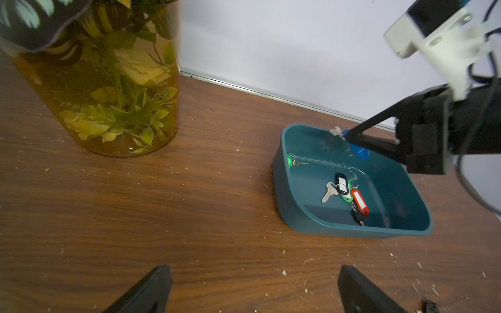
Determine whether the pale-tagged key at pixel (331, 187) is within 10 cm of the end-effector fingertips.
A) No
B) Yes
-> A) No
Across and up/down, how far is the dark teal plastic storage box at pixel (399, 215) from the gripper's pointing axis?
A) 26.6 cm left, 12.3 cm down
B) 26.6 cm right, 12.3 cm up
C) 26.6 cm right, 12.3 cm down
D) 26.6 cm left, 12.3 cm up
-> C) 26.6 cm right, 12.3 cm down
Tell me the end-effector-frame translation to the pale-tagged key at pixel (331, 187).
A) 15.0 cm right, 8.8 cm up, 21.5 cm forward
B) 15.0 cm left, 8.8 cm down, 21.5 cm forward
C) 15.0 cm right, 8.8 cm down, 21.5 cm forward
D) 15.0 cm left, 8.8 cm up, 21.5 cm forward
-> C) 15.0 cm right, 8.8 cm down, 21.5 cm forward
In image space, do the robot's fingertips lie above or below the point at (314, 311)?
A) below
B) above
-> B) above
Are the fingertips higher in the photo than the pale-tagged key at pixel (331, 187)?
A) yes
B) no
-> B) no
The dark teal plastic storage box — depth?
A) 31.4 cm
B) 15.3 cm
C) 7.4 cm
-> A) 31.4 cm
